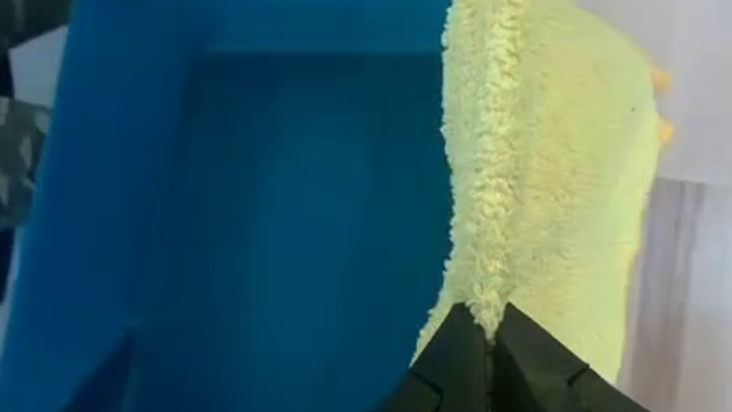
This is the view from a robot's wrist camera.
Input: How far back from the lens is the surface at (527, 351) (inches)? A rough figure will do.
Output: 3 inches.
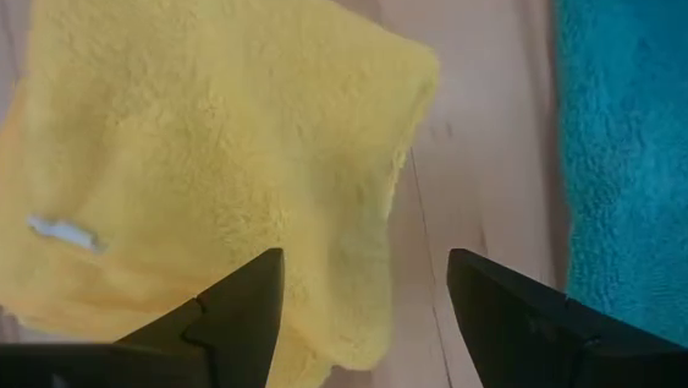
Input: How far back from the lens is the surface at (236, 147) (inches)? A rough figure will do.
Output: 6 inches.
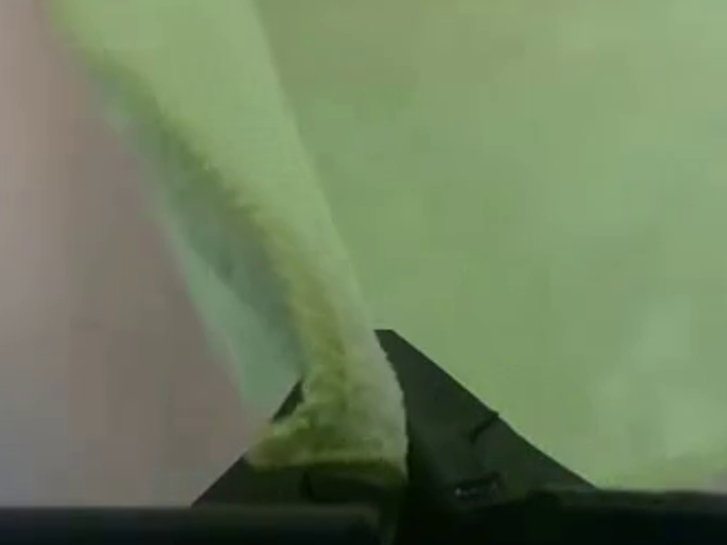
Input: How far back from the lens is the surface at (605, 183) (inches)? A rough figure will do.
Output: 7 inches.
